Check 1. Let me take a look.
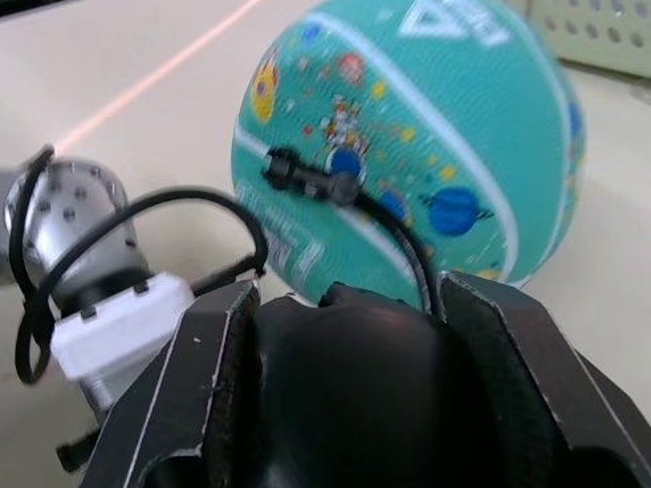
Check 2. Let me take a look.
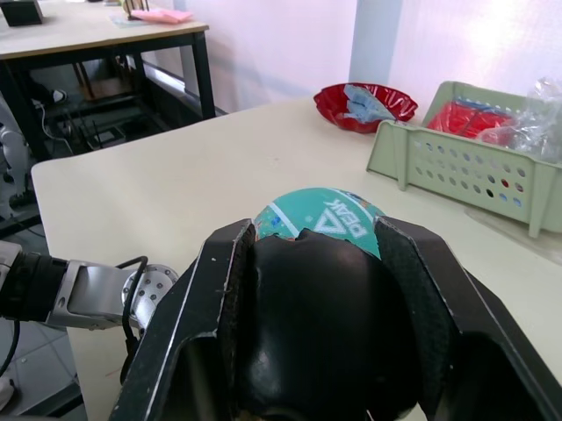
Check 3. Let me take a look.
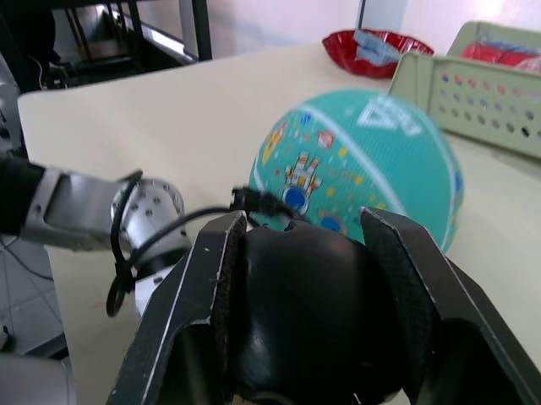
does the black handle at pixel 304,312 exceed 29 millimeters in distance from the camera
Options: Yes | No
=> Yes
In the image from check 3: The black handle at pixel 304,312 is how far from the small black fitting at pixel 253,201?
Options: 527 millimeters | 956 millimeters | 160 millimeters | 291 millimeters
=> 160 millimeters
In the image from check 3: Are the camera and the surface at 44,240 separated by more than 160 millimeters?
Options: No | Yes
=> Yes
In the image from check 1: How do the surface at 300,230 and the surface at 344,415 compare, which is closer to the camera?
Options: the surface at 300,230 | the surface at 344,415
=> the surface at 344,415
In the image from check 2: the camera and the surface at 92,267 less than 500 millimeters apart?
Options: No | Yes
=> Yes
